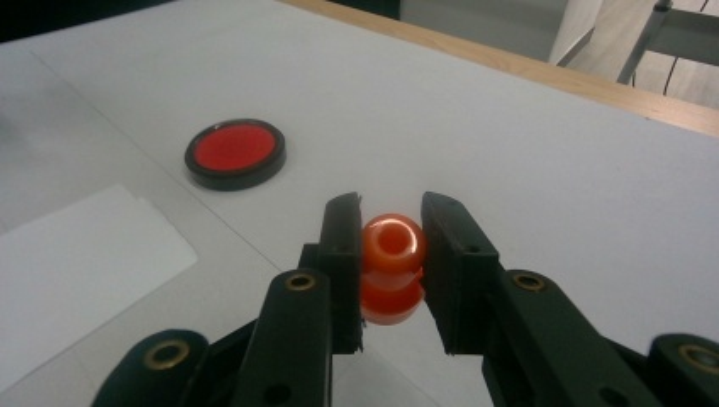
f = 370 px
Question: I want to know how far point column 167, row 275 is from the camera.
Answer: ~7.7 inches

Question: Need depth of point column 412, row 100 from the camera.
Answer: ~12.6 inches

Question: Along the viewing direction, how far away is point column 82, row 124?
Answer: ~11.9 inches

